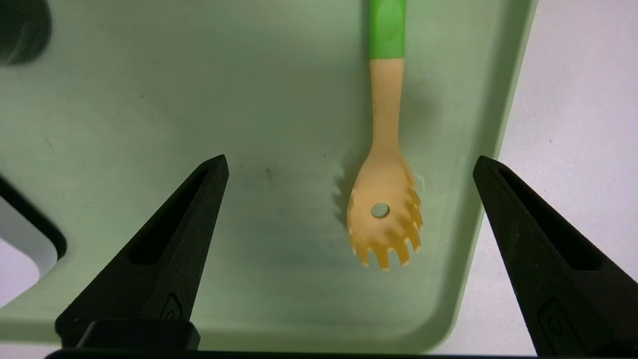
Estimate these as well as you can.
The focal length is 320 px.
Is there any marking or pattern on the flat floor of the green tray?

It is mostly plain, with a few faint small dark specks or scuffs.

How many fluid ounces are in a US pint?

16 fluid ounces

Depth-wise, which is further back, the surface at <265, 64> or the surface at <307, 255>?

surface at <307, 255>

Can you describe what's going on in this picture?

A pair of black gripper fingers frames the view from either side, looking down at a pale green tray on a light surface. A pasta spoon with a green section on its handle lies in the tray, and parts of a dark object and a white object show at the left edge.

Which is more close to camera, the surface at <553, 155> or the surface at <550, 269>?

surface at <550, 269>

